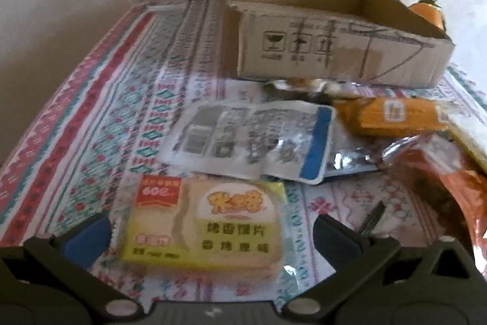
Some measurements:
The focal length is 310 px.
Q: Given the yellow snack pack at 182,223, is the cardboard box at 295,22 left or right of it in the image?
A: right
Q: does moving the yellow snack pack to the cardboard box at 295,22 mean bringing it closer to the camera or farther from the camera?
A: farther
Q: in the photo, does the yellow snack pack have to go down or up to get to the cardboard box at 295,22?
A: up
